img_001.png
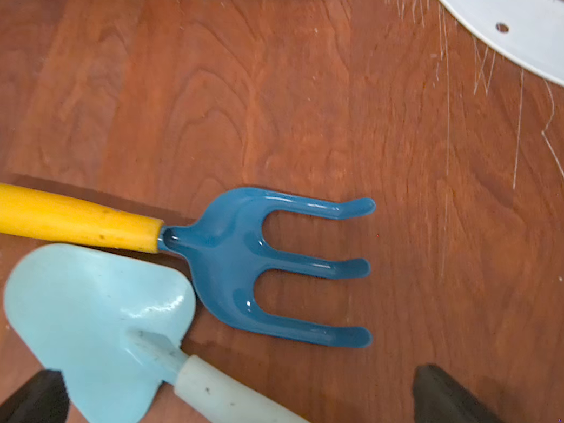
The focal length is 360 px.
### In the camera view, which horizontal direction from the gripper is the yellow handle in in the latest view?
left

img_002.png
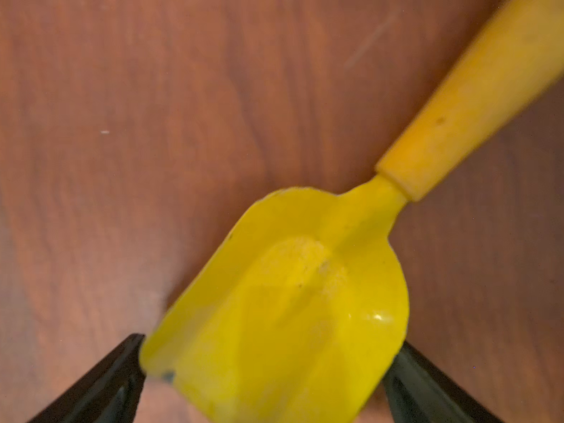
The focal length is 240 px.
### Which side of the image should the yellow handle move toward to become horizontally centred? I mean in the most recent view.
left

